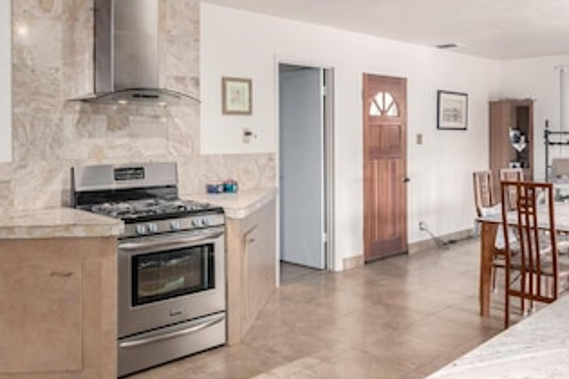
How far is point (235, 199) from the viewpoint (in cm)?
381

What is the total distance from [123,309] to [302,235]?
8.81 feet

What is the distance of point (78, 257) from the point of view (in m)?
2.85

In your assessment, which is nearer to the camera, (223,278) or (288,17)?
(223,278)

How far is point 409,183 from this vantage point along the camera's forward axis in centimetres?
610

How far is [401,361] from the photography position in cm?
328

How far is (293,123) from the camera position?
536 centimetres

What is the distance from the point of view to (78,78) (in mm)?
3427

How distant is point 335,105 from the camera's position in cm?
512

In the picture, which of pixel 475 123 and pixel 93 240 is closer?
pixel 93 240

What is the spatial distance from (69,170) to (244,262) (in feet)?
4.18

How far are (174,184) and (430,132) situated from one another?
361 centimetres

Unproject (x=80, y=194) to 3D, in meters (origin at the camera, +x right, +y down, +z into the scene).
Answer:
(-1.31, 0.02, 3.43)

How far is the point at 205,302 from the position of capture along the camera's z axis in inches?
133

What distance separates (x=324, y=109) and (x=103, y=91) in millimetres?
2353

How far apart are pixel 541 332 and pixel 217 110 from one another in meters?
3.25

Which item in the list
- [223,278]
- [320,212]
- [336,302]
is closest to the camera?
[223,278]

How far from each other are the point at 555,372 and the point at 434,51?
225 inches

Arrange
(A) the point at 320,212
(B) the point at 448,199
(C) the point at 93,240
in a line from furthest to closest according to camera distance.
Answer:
(B) the point at 448,199 → (A) the point at 320,212 → (C) the point at 93,240

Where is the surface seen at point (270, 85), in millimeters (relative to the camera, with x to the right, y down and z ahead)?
(-130, -901, 4590)

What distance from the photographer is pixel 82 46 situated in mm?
3422

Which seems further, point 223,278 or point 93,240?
point 223,278

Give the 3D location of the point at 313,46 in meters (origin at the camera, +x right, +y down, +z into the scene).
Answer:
(0.26, -1.34, 4.92)
